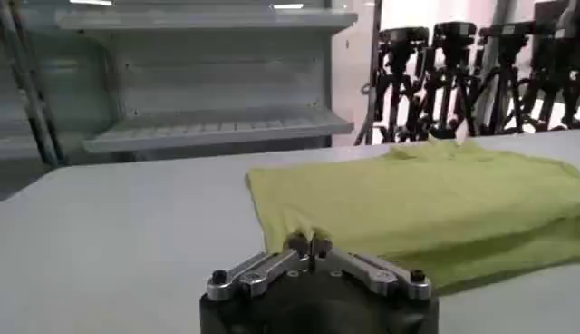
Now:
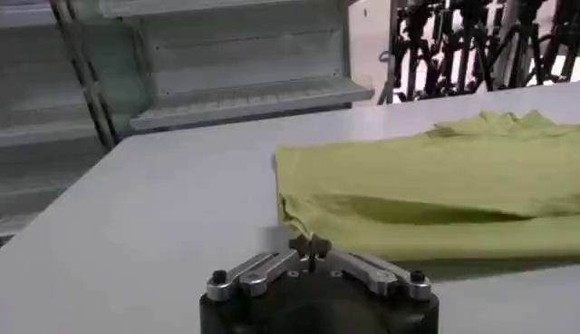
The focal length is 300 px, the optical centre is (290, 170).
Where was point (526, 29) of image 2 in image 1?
[506, 72]
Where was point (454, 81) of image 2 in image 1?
[436, 118]
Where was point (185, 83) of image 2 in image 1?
[155, 104]
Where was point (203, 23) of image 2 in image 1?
[179, 43]
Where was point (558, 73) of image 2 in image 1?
[536, 117]
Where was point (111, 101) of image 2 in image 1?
[61, 120]
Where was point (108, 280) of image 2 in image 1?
out of view
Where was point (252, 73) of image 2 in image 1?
[228, 98]
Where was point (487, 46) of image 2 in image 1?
[468, 86]
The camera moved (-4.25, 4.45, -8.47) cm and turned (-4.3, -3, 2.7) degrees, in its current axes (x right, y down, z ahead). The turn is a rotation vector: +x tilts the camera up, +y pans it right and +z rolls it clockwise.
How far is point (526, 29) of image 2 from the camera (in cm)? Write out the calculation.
In image 1: (506, 72)
Lens distortion: small
With the camera's turn undone = (506, 72) rotated by (4.3, 3, -2.7) degrees = (532, 30)
Shift in x = 532 - 526 = 6 px, too small to triangulate
Depth by eye ≈ 130.7 cm
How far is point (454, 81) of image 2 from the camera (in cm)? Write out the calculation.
In image 1: (436, 118)
Lens distortion: small
With the camera's turn undone = (436, 118) rotated by (4.3, 3, -2.7) degrees = (455, 85)
Shift in y = 85 - 81 = 4 px, too small to triangulate
Depth by eye ≈ 133.7 cm
